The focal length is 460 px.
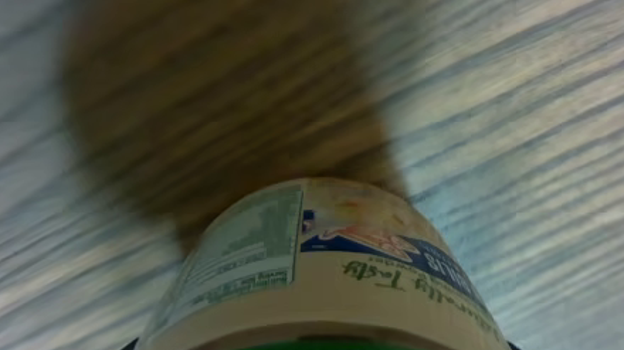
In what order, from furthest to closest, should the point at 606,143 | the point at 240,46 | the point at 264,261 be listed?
the point at 606,143 > the point at 240,46 > the point at 264,261

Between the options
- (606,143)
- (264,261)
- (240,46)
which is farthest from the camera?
(606,143)

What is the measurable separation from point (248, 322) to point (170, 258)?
61 mm

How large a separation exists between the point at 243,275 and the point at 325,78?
48 millimetres

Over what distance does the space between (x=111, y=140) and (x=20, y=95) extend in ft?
0.06

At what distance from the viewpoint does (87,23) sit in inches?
3.56

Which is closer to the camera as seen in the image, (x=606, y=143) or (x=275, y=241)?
(x=275, y=241)

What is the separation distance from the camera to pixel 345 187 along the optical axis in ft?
0.34

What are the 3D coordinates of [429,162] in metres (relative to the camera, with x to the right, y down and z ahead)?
(0.029, -0.003, 0.113)

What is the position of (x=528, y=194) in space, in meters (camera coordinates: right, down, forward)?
(0.058, 0.005, 0.121)

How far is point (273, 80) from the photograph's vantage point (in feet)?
0.33

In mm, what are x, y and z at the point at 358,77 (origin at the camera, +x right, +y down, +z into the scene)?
(10, -21, 102)

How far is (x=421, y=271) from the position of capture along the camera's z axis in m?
0.08

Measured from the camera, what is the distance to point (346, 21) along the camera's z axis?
96 millimetres

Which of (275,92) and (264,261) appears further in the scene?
(275,92)

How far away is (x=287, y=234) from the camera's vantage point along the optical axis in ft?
0.27

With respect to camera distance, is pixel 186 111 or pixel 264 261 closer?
pixel 264 261

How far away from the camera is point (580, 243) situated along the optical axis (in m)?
0.13

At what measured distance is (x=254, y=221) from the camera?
0.09 m

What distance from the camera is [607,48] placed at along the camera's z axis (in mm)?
105

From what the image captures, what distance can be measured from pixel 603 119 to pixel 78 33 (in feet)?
0.40

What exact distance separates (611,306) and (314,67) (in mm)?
128

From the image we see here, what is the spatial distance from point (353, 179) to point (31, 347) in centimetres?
9.7
